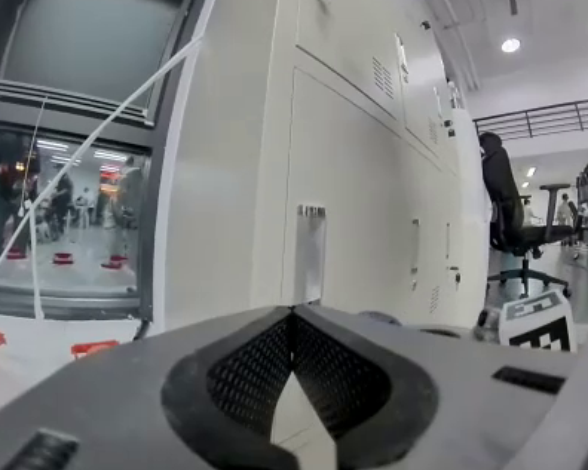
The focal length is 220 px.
The range from the camera to point <115, 159> is 0.639 meters.
The depth of point <150, 183> is 0.697 meters.
Relative to the camera, point <275, 224> sits at a depth of 0.195 meters.
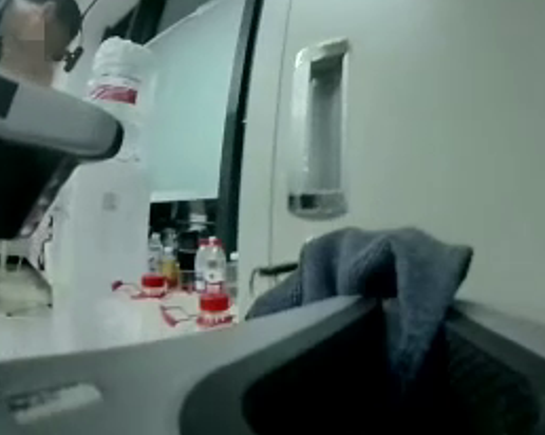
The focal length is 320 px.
The range from the camera to point <478, 5> is 0.113 meters.
The depth of the cloth at <383, 284> is 0.103 meters.
Relative to the camera, point <286, 104> sits at a depth of 0.204 meters.
